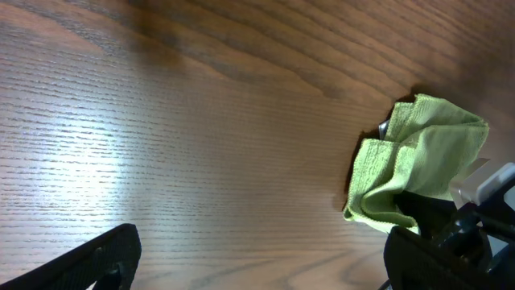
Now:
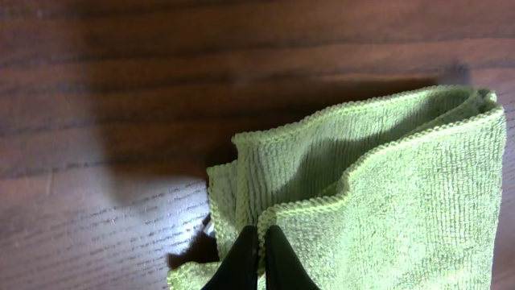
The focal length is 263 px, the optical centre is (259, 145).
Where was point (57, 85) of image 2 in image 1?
[379, 53]
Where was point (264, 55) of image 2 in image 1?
[428, 74]
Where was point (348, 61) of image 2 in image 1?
[446, 89]
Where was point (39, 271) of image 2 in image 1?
[327, 119]
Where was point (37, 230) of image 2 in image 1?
[338, 102]
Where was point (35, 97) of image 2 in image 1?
[372, 54]
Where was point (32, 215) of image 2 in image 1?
[342, 95]
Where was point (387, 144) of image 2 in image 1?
[449, 125]
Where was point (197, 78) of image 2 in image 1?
[409, 71]
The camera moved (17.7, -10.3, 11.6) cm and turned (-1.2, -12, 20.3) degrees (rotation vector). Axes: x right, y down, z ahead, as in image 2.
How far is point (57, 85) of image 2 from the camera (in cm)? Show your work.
In image 1: (379, 53)
Lens distortion: small
With the camera's turn undone = (379, 53) rotated by (1.2, 12, -20.3) degrees = (406, -15)
Disparity in x = 406 - 57 = 349 px
Pixels from centre = 406 - 259 = 147 px
Depth = (focal length × move right - pixels from centre × move ahead) / disparity = (263 × 17.7 - 147 × 11.6) / 349 = (4655.1 - 1705.2) / 349 = 2949.9 / 349 = 8.5 cm
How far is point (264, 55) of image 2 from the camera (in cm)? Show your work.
In image 1: (428, 74)
Lens distortion: small
With the camera's turn undone = (428, 74) rotated by (1.2, 12, -20.3) degrees = (474, -19)
Disparity in x = 474 - 264 = 210 px
Pixels from centre = 474 - 259 = 215 px
Depth = (focal length × move right - pixels from centre × move ahead) / disparity = (263 × 17.7 - 215 × 11.6) / 210 = (4655.1 - 2494) / 210 = 2161.1 / 210 = 10.3 cm
